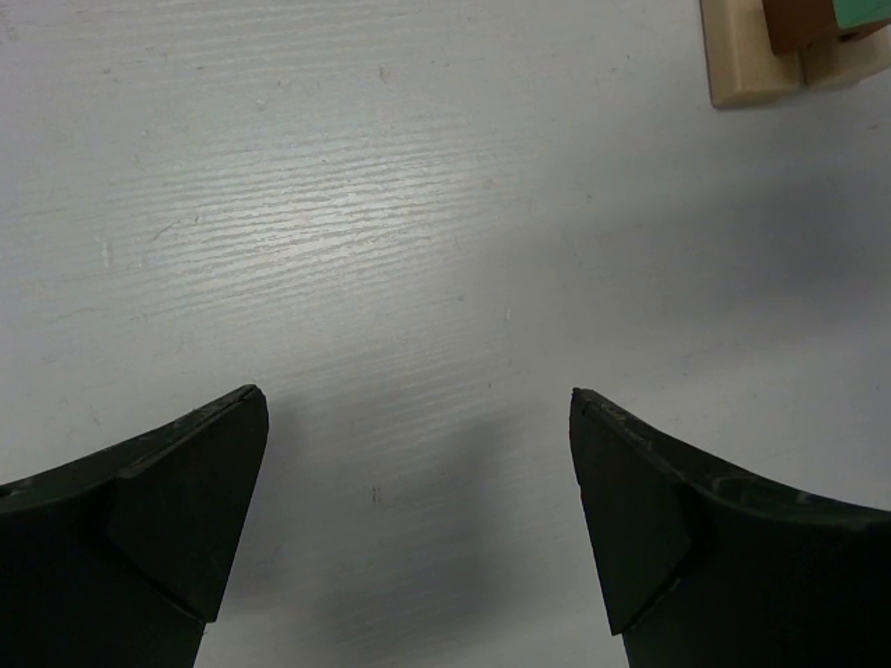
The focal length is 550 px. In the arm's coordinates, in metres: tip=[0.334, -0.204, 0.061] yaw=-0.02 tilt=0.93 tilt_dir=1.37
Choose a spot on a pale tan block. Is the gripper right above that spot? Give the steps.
Pale tan block: at (746, 75)
Going straight down, the gripper lands at: (388, 388)
Error right in the image ≈ 0.138 m
Error up in the image ≈ 0.121 m
Image right, in the arm's axes = (cos(yaw), sin(yaw)) = (cos(-0.02), sin(-0.02)) = (1.000, -0.020)
Image up, in the arm's axes = (-sin(yaw), cos(yaw)) = (0.020, 1.000)
Move = error right × image right + error up × image up = 0.138 × (1.000, -0.020) + 0.121 × (0.020, 1.000) = (0.140, 0.118) m
Target = tip + move = (0.334, -0.204) + (0.140, 0.118) = (0.474, -0.086) m
Distance to move = √(0.140² + 0.118²) = 0.183 m
Lined up (within 0.02 m)? 0.183 ≥ 0.02, so no
